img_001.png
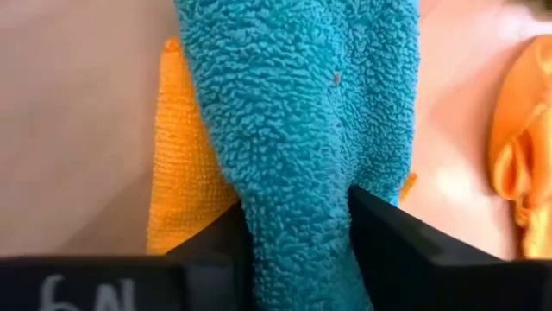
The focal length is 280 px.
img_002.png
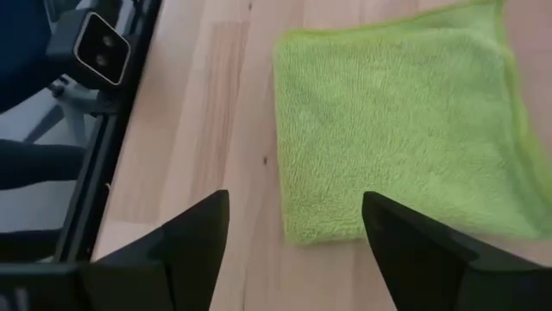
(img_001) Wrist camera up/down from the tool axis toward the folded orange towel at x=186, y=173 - up
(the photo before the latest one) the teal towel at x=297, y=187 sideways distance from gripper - left 0.004 m
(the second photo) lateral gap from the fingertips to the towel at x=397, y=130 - right 0.072 m
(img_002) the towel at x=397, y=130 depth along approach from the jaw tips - 0.091 m
